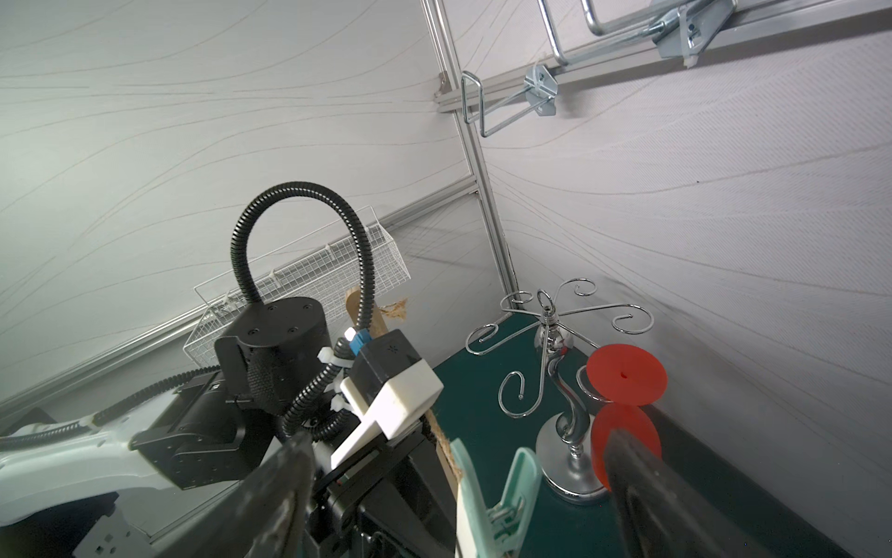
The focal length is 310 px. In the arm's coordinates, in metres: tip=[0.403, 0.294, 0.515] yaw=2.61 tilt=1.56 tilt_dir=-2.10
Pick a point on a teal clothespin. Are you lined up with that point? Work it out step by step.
Teal clothespin: pixel (490, 529)
Going straight down, the gripper lands at: (495, 549)
Error right in the picture ≈ -0.001 m
Error up in the picture ≈ 0.006 m
Picture right, in the arm's axes = (cos(yaw), sin(yaw)) = (cos(2.61), sin(2.61)) = (-0.862, 0.507)
Picture up, in the arm's axes = (-sin(yaw), cos(yaw)) = (-0.507, -0.862)
Move = error right × picture right + error up × picture up = -0.001 × (-0.862, 0.507) + 0.006 × (-0.507, -0.862) = (-0.002, -0.006) m
New position = tip + move = (0.403, 0.294) + (-0.002, -0.006) = (0.401, 0.288) m
Distance to move = √((-0.002)² + (-0.006)²) = 0.006 m
Lined up (within 0.02 m)? 0.006 < 0.02, so yes
